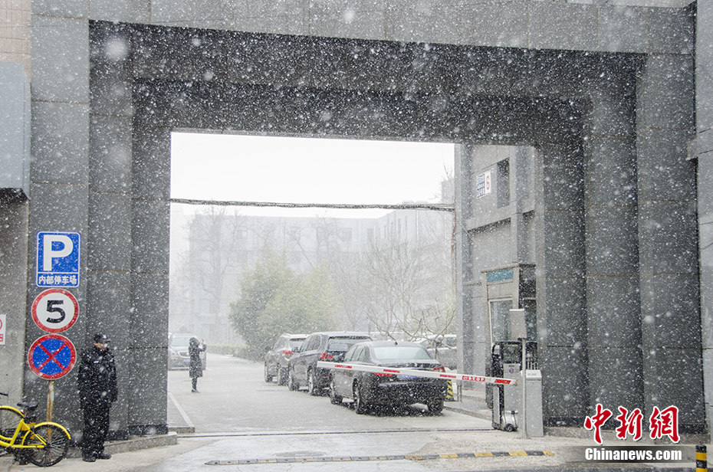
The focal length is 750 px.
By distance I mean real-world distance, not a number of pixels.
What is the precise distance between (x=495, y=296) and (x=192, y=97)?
7.31m

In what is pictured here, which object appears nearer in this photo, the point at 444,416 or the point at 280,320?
the point at 444,416

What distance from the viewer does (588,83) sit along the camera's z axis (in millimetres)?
12562

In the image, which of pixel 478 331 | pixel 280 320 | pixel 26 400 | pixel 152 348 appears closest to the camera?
pixel 26 400

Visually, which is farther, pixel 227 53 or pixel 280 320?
pixel 280 320

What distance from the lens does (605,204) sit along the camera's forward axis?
12.6 metres

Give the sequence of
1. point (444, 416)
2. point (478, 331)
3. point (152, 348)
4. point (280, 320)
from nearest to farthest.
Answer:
point (152, 348)
point (444, 416)
point (478, 331)
point (280, 320)

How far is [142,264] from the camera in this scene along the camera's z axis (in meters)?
12.2

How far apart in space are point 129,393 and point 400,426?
5.04 meters

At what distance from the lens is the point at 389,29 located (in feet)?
37.8

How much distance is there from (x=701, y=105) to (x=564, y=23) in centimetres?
251

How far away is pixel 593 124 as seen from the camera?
498 inches

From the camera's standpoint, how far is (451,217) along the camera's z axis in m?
56.9

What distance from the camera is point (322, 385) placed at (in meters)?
21.1

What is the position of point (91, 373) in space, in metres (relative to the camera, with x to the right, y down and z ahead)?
(-3.56, 1.85, 10.14)

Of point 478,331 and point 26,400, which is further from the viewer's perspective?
point 478,331

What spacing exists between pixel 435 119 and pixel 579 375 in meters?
5.08

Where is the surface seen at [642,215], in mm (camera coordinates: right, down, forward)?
(4597, -326, 12117)

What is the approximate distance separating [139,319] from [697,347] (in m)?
8.82

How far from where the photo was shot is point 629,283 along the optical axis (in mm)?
12555

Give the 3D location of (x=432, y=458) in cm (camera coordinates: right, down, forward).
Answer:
(102, 296, 1005)

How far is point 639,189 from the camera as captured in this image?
483 inches

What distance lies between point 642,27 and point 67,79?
8.89 metres
